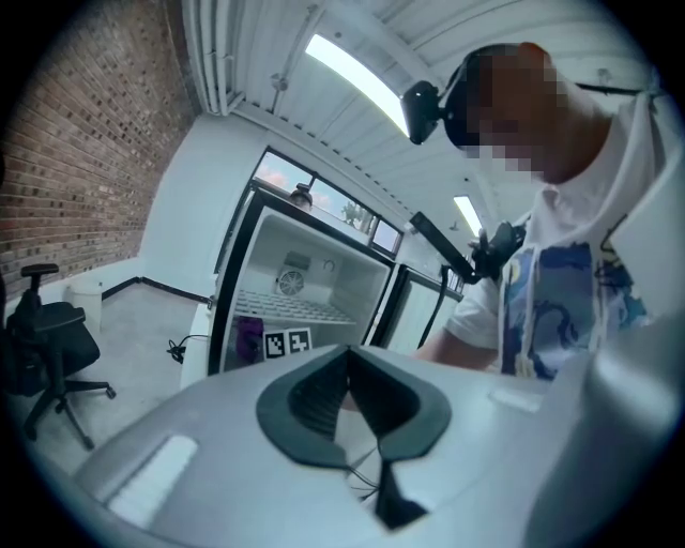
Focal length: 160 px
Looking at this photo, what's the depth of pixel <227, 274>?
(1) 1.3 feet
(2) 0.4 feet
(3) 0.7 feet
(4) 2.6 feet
3
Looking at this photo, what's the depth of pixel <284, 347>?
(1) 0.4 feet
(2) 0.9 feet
2
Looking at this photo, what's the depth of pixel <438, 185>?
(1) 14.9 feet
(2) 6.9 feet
2
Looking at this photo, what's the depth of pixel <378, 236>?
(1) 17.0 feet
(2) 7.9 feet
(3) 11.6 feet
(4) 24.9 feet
3
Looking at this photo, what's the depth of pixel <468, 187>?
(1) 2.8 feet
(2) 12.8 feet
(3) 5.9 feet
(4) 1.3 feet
3
